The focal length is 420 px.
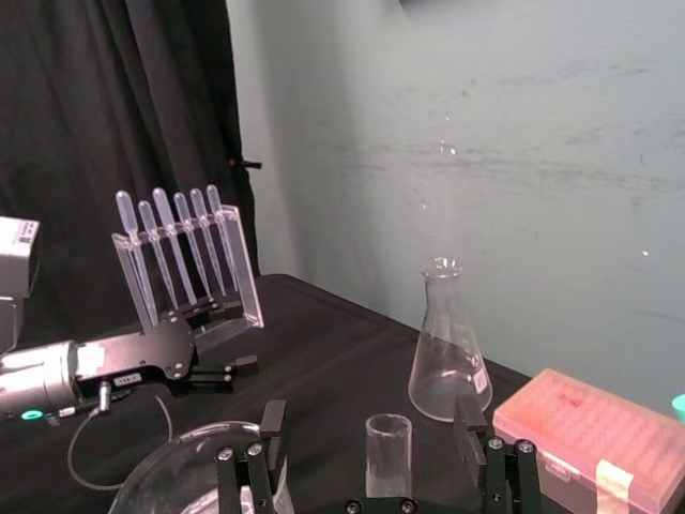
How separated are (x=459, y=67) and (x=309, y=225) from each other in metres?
0.696

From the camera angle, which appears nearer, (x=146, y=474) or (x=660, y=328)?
(x=146, y=474)

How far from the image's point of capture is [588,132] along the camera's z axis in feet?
1.939

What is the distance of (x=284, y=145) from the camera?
127.8 centimetres

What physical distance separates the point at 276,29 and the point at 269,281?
712 millimetres

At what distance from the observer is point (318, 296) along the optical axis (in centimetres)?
74.8

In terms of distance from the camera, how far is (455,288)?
393mm

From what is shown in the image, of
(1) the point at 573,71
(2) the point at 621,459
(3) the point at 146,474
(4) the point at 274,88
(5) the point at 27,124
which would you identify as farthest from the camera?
(4) the point at 274,88

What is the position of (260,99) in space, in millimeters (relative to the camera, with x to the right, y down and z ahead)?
(-267, -511, 1303)

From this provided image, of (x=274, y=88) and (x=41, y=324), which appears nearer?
(x=41, y=324)

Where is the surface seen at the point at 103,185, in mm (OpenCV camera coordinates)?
(-615, -197, 1056)

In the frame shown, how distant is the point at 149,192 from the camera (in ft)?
3.279

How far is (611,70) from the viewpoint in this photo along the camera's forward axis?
0.547 metres

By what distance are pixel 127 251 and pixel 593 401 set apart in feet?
1.722

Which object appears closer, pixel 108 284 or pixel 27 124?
pixel 27 124

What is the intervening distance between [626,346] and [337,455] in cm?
50.6

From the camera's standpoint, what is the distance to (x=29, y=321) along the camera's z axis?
104.8 centimetres

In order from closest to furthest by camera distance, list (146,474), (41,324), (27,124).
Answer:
(146,474)
(27,124)
(41,324)

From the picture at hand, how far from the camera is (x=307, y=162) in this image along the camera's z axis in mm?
1203

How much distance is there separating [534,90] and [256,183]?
42.22 inches

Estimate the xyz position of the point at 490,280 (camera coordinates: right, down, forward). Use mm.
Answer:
(278, 31, 814)

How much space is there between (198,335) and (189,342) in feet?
0.830

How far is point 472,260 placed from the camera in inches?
32.89
